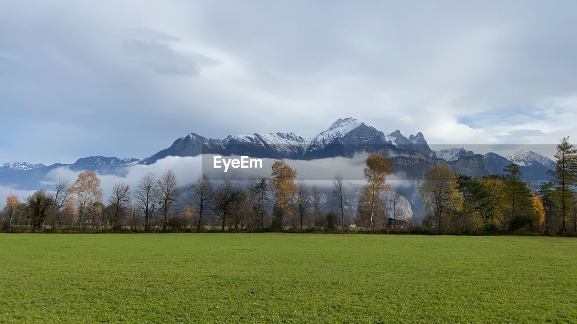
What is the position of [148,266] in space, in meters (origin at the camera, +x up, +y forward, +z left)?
(-6.39, 18.56, 8.57)

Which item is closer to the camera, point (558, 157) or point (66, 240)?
point (66, 240)

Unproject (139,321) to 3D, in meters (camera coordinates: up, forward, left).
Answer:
(-4.94, 9.37, 4.62)

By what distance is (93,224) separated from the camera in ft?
249

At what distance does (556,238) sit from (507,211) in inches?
950

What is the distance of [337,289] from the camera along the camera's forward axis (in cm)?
1296

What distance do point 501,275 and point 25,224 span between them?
320 ft

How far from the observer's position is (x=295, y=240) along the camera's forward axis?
4000 cm

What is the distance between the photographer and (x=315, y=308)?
10539mm

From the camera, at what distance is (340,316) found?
383 inches

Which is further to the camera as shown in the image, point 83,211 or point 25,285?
point 83,211

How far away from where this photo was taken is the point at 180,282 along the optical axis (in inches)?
557

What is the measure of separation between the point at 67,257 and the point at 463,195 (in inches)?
2817

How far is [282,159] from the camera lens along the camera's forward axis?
71.5 metres

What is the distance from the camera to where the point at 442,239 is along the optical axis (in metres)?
43.0

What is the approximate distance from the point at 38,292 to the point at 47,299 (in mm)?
1461

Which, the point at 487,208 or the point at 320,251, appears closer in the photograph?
the point at 320,251

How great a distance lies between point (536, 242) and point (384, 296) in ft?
115

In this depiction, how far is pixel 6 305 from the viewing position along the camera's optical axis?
35.5 ft

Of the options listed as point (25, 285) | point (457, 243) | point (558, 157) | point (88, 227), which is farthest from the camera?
point (88, 227)

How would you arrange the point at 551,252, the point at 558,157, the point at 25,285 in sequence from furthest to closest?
the point at 558,157 → the point at 551,252 → the point at 25,285

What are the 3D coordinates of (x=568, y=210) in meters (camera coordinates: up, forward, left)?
(-8.78, 54.44, -50.32)

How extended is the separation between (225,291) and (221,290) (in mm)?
240
